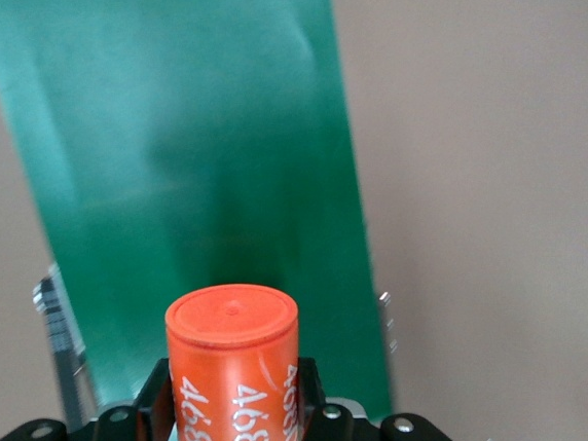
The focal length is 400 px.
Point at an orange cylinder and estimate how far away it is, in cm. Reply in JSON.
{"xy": [231, 363], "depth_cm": 12.6}
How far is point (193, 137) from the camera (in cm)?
18.0
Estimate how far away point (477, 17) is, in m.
0.256
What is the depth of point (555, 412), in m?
0.322
